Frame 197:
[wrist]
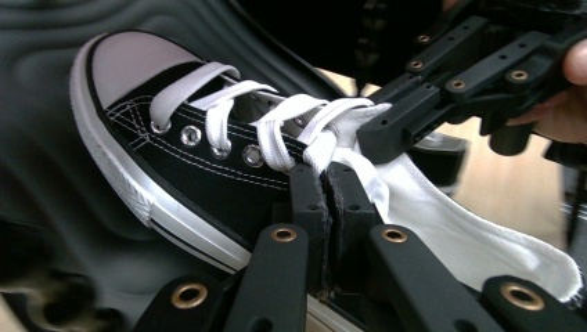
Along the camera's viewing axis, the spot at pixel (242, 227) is 111 millimetres out.
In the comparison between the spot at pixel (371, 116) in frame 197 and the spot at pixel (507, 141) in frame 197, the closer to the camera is the spot at pixel (371, 116) in frame 197.
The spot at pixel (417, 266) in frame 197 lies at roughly 60 millimetres from the camera.
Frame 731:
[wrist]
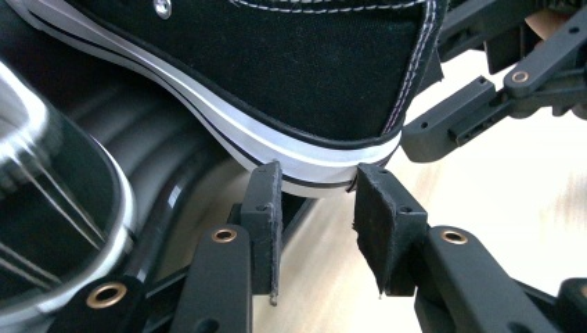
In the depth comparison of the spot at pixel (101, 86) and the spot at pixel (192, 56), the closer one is the spot at pixel (192, 56).
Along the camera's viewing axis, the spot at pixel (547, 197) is 243 millimetres out.
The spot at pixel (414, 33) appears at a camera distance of 88 millimetres.
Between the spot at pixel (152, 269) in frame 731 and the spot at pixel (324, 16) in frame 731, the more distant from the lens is the spot at pixel (152, 269) in frame 731.
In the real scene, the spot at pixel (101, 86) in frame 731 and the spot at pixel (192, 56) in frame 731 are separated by 79 millimetres, point to point.
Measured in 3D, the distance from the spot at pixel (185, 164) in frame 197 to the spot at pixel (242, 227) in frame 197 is 34 millimetres.
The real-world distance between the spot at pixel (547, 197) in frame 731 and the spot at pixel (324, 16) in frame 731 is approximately 261 millimetres.
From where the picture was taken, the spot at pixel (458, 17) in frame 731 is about 144 millimetres away.
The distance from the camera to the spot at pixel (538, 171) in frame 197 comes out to 410 millimetres.
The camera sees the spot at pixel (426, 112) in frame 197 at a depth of 135 millimetres.
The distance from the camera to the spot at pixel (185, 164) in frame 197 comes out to 118 millimetres.
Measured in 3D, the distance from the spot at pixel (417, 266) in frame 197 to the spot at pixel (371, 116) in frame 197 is 76 millimetres.
